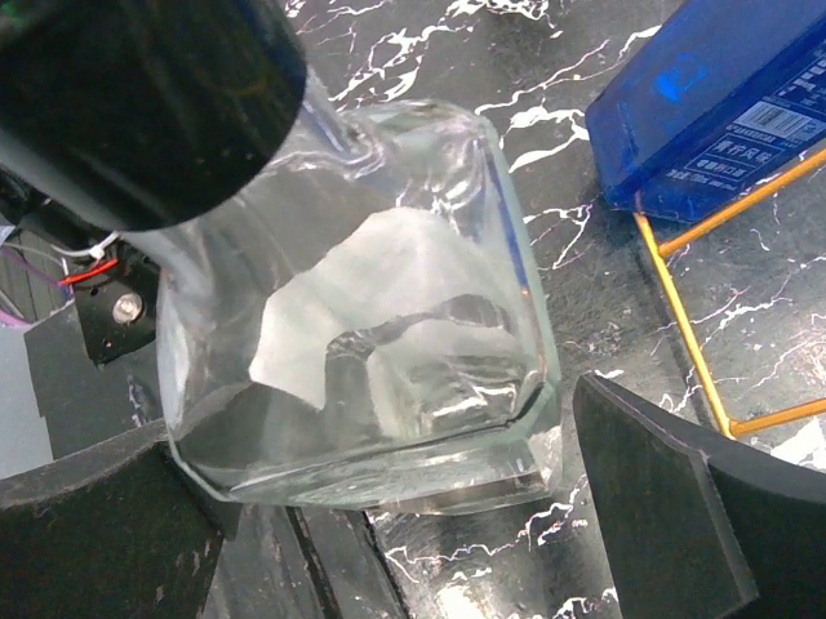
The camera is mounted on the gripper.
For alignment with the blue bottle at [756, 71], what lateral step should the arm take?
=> right by 12.4 cm
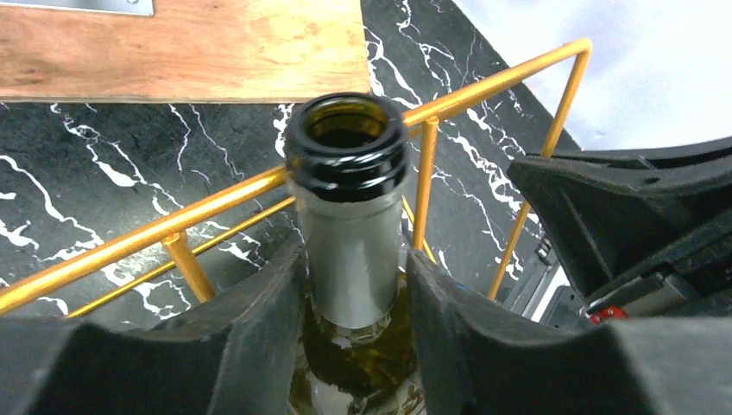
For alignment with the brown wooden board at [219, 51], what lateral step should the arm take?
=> left by 10.5 cm
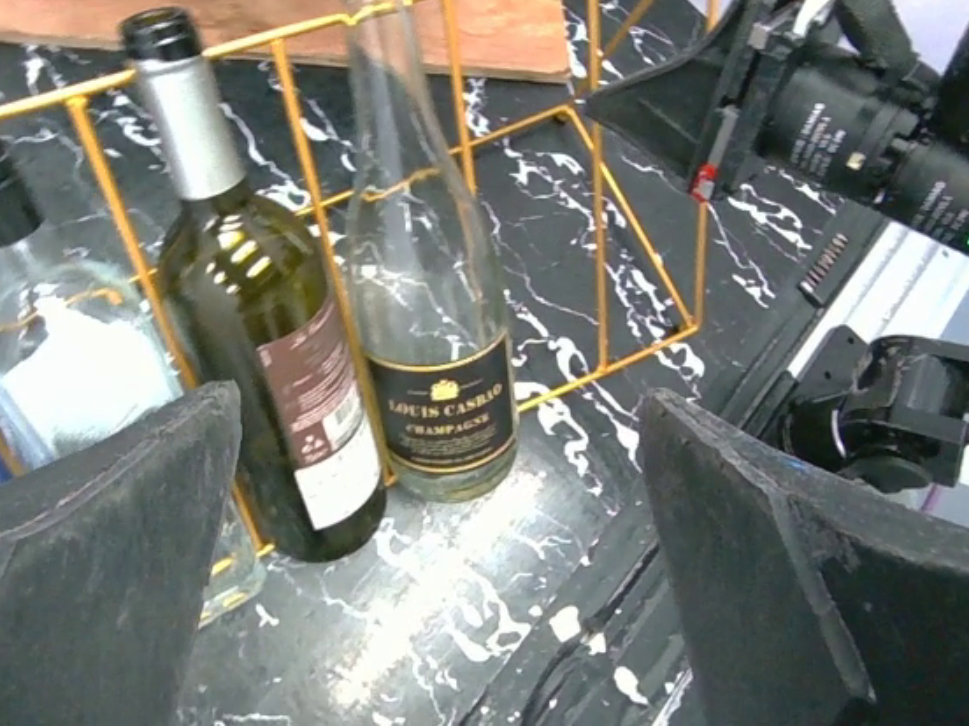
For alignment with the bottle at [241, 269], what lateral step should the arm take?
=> left by 8.4 cm
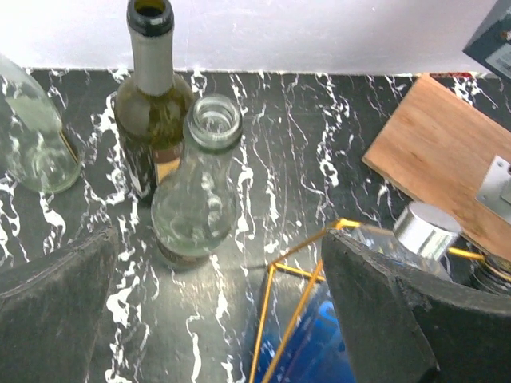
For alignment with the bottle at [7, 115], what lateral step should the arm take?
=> left by 19.0 cm
